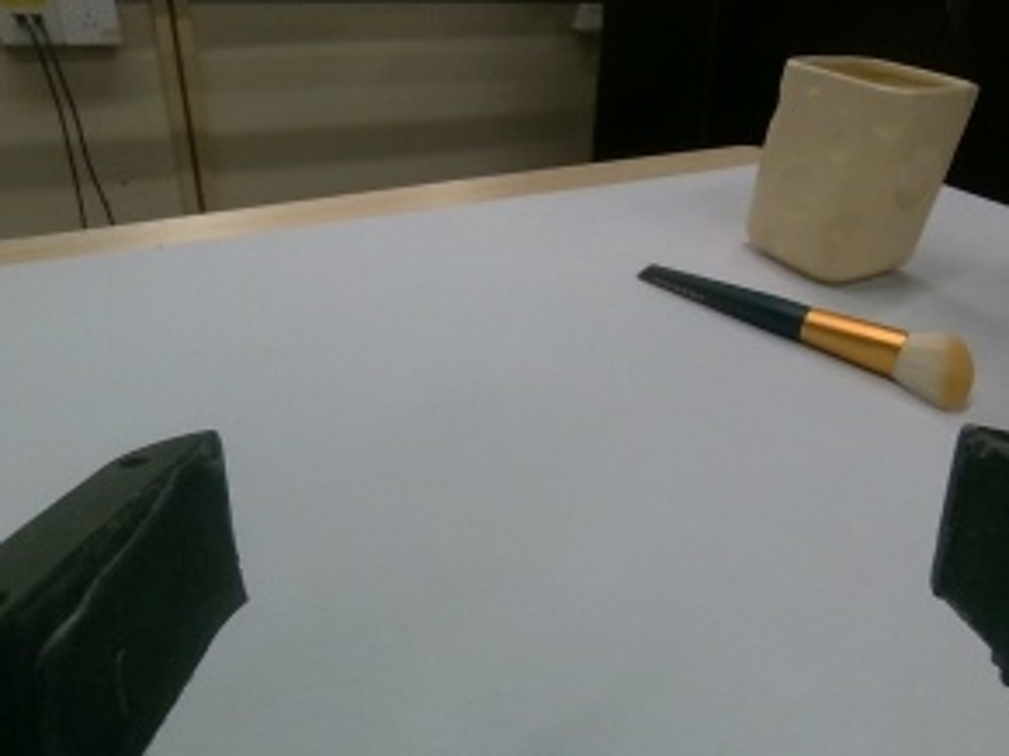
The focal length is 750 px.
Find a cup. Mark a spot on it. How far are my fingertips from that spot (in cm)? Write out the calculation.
Where the fingertips would meet: at (579, 453), depth: about 11.2 cm
Cup: at (868, 123), depth: about 37.6 cm
Ahead = object depth - fingertip depth = 37.6 - 11.2 = 26.4 cm
Right of the fingertips: about 17.1 cm
Down from the fingertips: about -15.1 cm
Straight-line distance = sqrt(ahead^2 + right^2 + down^2) = sqrt(26.4^2 + 17.1^2 + (-15.1)^2) = 34.9 cm
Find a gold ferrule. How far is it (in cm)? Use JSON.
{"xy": [858, 341], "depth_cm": 34.7}
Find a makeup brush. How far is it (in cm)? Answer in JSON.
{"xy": [924, 362], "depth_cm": 32.7}
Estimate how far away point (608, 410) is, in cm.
30.6
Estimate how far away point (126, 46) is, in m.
1.229
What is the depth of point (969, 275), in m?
0.461
